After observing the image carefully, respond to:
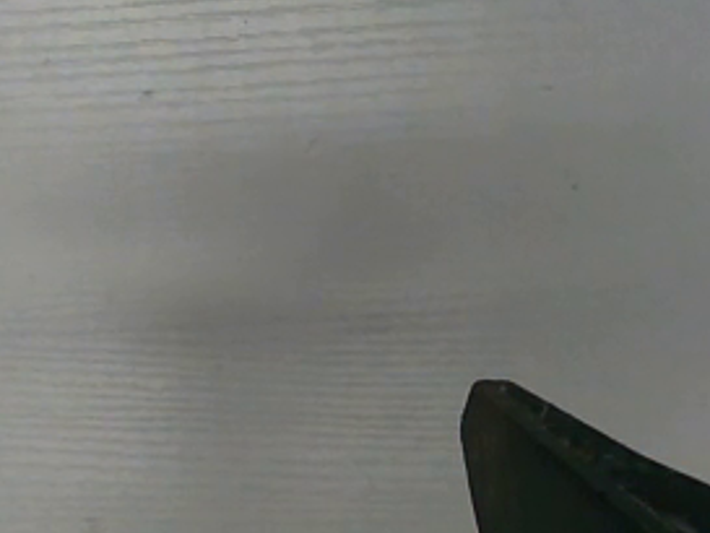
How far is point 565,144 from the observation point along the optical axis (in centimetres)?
27.0

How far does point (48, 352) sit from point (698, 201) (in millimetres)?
175

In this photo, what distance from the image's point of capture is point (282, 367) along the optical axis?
0.895 ft

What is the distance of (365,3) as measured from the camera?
260mm

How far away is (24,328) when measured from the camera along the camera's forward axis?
0.265m

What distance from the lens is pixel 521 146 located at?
269mm

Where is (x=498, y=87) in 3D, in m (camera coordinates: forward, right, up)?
(0.266, 0.035, 0.045)

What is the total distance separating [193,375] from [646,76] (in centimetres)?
13.9

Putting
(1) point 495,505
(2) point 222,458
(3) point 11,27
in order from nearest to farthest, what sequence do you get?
1. (1) point 495,505
2. (3) point 11,27
3. (2) point 222,458

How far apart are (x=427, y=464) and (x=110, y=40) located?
0.141 m

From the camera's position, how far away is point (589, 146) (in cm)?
27.1

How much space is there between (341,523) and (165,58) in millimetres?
134

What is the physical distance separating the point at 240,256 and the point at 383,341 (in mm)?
44

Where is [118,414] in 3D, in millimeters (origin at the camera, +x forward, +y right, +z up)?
(271, -65, -40)

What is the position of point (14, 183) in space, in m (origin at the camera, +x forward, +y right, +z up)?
(0.259, -0.090, 0.022)

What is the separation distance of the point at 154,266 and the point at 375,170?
0.207 ft

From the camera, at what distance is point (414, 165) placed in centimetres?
26.8

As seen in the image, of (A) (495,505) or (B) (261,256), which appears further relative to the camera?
(B) (261,256)

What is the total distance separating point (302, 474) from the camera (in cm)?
27.8

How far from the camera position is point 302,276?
270 mm

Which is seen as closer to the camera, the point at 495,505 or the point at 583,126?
the point at 495,505

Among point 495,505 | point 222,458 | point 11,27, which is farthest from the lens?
point 222,458
